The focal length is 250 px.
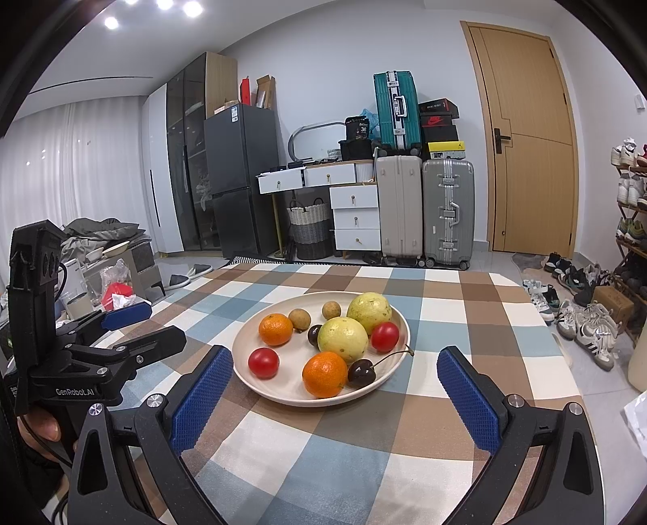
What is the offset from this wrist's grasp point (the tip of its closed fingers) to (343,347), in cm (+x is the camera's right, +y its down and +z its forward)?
(0.7, 3.3, 11.6)

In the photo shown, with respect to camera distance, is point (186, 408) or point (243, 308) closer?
point (186, 408)

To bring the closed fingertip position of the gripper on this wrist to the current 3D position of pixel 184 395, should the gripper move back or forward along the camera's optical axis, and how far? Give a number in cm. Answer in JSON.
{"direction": "back", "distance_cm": 6.4}

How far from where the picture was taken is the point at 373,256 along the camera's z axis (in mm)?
2050

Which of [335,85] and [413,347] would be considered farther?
[335,85]

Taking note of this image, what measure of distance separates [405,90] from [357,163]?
30.21 inches

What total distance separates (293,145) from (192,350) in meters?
2.48

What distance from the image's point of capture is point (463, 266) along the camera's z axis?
5.726 feet

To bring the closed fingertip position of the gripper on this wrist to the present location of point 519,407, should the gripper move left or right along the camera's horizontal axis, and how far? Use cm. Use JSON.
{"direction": "right", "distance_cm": 5.5}

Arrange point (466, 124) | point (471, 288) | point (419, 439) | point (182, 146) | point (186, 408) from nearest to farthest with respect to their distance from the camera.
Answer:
point (186, 408) < point (419, 439) < point (471, 288) < point (466, 124) < point (182, 146)

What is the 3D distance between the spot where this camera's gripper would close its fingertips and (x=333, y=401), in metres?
0.10

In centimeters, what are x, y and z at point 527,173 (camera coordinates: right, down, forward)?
(184.5, -102.2, 169.2)

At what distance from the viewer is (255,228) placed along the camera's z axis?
89.88 inches

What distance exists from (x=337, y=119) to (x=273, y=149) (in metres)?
0.75

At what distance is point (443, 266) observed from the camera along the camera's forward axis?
182.1 cm

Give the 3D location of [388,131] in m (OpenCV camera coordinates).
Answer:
(0.413, -1.151, 1.658)

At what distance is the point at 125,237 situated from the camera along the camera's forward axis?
1.36m

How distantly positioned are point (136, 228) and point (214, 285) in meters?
1.64

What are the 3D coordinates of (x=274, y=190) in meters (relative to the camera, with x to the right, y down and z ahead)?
(-0.539, -0.790, 2.056)

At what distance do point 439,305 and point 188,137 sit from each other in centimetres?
321.9

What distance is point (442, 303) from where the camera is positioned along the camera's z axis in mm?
382

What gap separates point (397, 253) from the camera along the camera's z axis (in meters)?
1.94

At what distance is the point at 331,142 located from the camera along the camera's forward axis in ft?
7.05

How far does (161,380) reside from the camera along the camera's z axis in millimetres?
254

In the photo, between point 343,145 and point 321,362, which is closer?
point 321,362

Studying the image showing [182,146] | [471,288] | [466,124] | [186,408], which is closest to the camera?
[186,408]

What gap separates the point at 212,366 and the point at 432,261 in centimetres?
193.3
